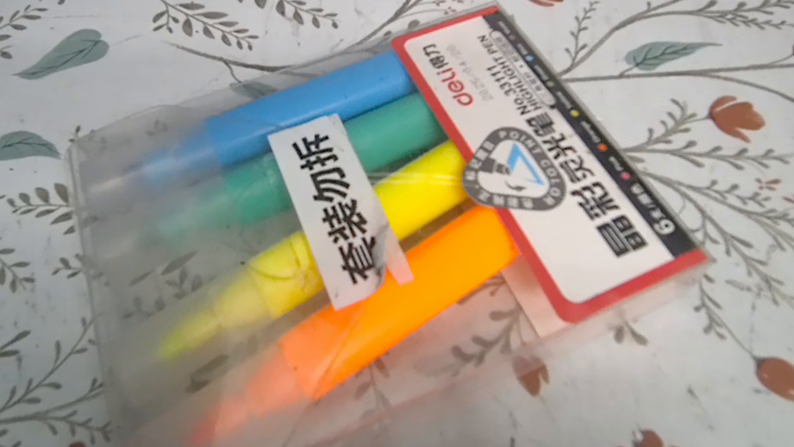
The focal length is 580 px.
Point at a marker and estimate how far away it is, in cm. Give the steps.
Location: (338, 340)
Endpoints: (191, 443), (504, 226)
Span in pixels = √((504 - 191)² + (443 - 226)²) = 381 px
Real span ≈ 8.3 cm
Distance from the camera = focal length · real span / span in pixels = 580 · 8.3 / 381 = 12.6 cm
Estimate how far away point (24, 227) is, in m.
0.170
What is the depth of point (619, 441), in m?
0.129
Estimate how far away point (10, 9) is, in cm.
22.8
